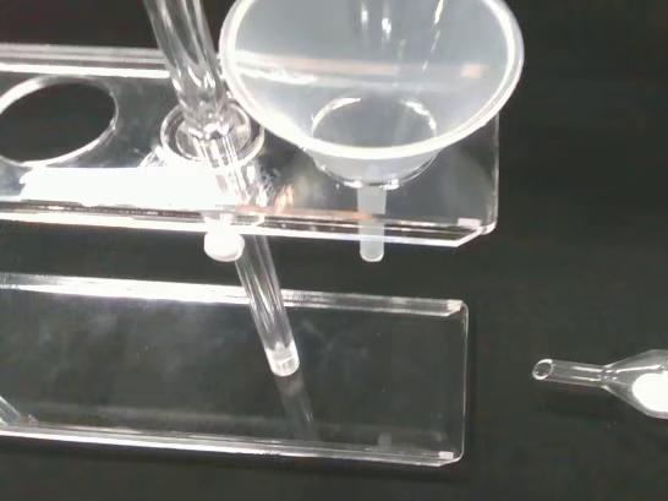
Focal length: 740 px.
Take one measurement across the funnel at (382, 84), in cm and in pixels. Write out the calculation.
Physical size ≈ 8.1 cm
Opposite edges: (229, 84), (515, 84)
Apparent size = 515 - 229 = 286 px
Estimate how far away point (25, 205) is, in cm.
24.2
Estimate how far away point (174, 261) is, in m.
0.450
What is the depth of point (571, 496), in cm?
37.0
